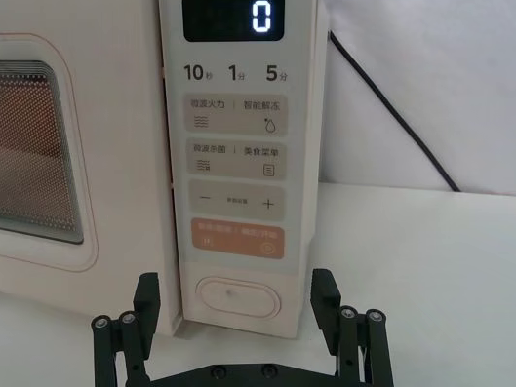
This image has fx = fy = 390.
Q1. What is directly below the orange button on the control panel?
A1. A wide, rounded cream button is below it.

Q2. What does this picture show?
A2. A robot gripper's two black fingers are in front of a cream-coloured microwave with a control panel, standing on a white surface.

